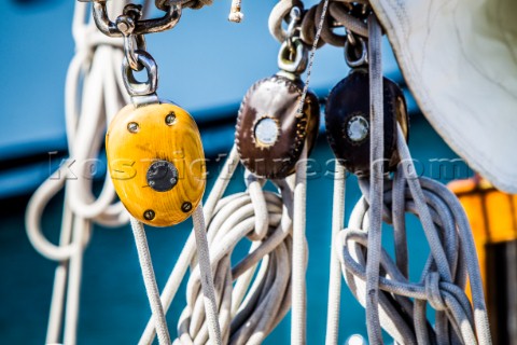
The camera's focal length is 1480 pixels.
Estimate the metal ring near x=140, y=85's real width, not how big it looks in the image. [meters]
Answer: 0.039 m
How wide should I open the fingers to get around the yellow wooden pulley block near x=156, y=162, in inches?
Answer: 4.1 in
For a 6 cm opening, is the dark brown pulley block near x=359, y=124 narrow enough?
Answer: No
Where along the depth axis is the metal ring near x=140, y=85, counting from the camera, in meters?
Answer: 1.626 m
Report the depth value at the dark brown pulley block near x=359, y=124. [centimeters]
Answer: 180.3 cm
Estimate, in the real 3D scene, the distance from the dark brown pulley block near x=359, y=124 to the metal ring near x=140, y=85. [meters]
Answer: 0.310 m
